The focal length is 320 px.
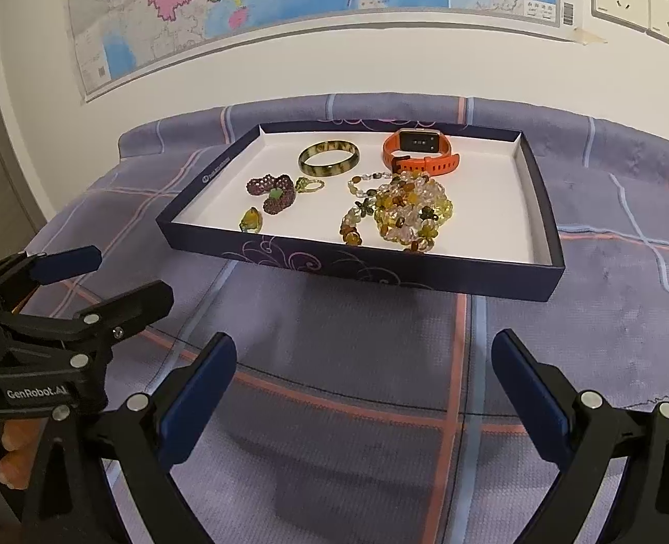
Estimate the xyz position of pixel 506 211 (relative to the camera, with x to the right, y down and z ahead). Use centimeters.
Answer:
(13.6, -4.7, 22.1)

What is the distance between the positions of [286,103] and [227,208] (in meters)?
0.203

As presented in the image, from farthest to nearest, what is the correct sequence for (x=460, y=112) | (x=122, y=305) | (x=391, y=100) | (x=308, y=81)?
(x=308, y=81)
(x=391, y=100)
(x=460, y=112)
(x=122, y=305)

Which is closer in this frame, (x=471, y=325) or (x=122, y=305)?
(x=122, y=305)

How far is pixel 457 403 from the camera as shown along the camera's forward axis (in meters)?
0.137

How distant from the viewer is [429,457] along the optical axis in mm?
121

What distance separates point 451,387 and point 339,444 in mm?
61

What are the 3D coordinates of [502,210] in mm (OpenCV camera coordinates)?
(133, -48, 223)

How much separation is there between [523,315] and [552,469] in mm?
93

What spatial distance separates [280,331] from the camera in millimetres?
184

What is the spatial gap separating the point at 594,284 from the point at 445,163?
163 mm

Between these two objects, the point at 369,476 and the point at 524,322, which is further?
the point at 524,322

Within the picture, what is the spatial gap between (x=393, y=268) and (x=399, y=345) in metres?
0.045

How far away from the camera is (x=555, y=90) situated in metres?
0.267

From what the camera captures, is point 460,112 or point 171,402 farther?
point 460,112

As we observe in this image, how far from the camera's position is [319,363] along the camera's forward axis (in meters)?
0.166

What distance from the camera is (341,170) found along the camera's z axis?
0.288 m

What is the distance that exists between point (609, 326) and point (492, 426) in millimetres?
101

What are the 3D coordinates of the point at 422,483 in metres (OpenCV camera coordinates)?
(0.036, 0.094, 0.113)

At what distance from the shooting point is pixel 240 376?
0.545 ft

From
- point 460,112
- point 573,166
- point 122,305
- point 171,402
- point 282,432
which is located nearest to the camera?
point 171,402

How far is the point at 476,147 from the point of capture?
279 millimetres

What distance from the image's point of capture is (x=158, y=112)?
0.479 meters
